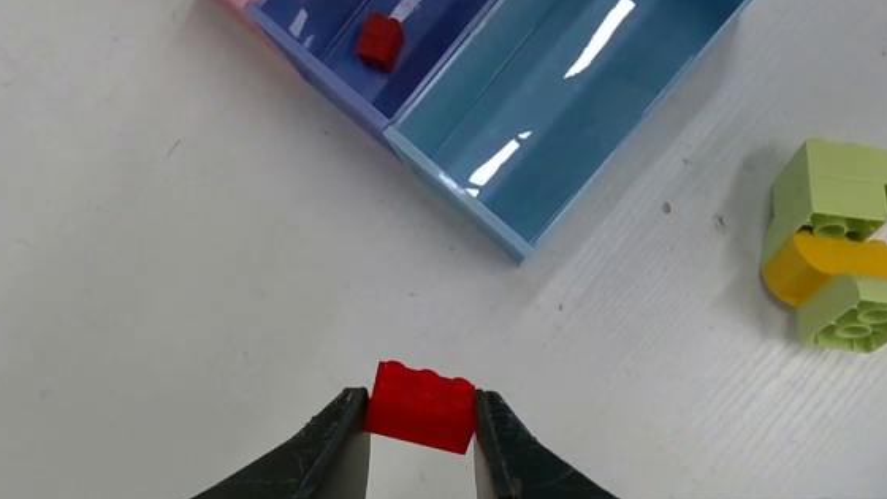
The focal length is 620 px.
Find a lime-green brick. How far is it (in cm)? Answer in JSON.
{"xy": [838, 190], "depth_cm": 26.0}
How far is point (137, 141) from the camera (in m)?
0.324
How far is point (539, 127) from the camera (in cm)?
30.4
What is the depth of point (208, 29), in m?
0.319
